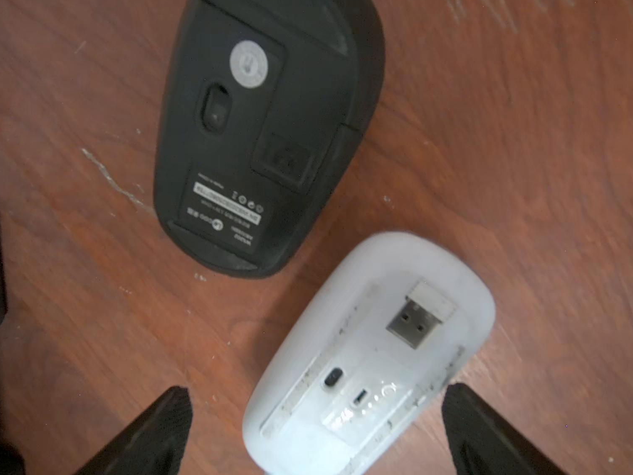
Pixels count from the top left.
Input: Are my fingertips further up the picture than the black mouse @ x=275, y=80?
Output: No
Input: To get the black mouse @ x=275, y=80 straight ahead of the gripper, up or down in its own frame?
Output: Up
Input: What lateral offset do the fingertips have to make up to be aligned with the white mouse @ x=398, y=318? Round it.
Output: 3 centimetres right
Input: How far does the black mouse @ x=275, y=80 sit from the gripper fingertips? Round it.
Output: About 10 centimetres
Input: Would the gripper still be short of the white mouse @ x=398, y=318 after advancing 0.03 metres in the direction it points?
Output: No
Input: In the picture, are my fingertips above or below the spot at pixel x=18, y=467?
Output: Above
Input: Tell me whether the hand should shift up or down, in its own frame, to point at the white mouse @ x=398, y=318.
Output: Up
